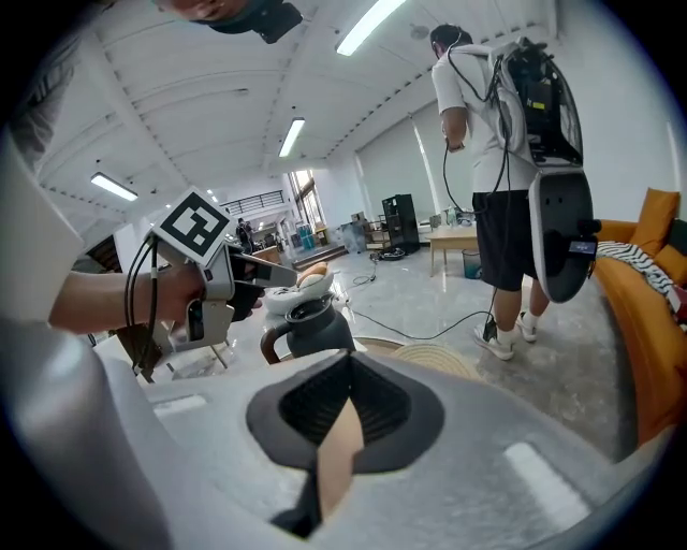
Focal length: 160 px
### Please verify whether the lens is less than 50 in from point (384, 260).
No.

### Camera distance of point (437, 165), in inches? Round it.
96

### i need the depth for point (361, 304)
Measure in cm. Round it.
164

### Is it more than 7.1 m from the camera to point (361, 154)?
No.

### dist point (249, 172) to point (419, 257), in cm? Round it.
446

